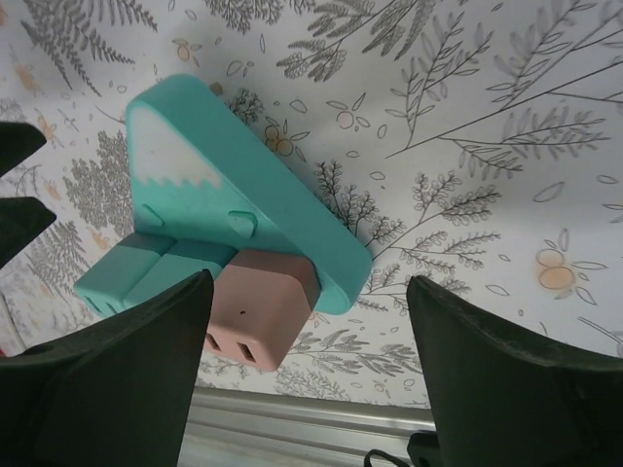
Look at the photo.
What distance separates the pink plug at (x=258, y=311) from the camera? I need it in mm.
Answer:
151mm
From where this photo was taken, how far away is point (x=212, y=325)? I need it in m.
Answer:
0.15m
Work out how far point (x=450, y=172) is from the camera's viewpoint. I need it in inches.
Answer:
6in
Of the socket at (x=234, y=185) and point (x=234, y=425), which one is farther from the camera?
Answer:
point (x=234, y=425)
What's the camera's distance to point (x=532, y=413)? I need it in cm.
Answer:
6cm
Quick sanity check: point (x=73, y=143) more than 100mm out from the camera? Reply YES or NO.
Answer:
YES
